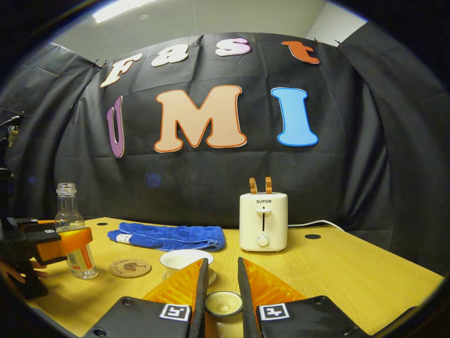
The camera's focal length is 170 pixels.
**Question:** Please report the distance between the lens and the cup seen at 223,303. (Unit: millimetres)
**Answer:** 85 millimetres

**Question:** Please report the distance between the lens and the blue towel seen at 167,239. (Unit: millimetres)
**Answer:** 439 millimetres

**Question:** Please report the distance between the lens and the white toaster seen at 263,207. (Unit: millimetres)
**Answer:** 390 millimetres

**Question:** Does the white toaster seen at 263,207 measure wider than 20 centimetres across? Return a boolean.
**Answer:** False

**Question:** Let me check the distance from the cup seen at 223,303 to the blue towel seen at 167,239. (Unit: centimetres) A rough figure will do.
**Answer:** 40 centimetres

